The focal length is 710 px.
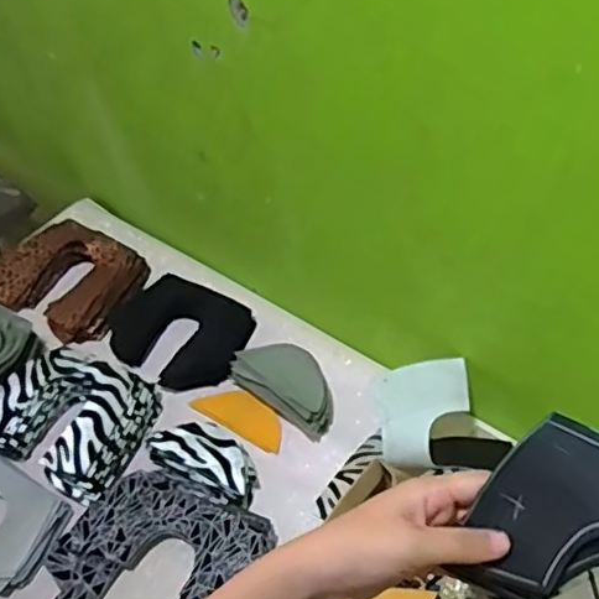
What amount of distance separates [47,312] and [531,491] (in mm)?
662

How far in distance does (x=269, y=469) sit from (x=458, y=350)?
0.223 meters

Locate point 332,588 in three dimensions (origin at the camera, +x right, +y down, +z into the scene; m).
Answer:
(0.017, 0.154, 0.356)

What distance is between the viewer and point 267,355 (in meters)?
0.751

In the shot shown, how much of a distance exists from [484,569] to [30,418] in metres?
0.532

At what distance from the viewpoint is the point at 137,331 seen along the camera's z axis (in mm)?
832

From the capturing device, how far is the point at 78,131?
937 mm

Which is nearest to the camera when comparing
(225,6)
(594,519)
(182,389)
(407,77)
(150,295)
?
(594,519)

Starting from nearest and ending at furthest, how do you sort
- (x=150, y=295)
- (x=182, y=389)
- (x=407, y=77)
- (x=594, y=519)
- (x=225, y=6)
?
(x=594, y=519)
(x=407, y=77)
(x=225, y=6)
(x=182, y=389)
(x=150, y=295)

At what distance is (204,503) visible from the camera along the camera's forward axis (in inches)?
25.36

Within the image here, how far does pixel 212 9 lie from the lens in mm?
626

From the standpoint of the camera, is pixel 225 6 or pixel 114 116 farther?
pixel 114 116

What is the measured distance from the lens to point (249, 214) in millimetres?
785

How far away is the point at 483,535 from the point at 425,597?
0.245 m

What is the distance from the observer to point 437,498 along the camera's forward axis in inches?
14.43

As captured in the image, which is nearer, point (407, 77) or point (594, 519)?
point (594, 519)

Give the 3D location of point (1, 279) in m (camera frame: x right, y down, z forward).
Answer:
(-0.352, -0.018, 0.874)

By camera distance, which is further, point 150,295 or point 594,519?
point 150,295

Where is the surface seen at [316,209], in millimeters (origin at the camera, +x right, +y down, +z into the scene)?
(17, -83, 717)

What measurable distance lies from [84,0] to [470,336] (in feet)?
1.528

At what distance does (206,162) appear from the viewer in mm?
771

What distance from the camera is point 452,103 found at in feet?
1.744

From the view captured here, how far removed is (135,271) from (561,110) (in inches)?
22.11
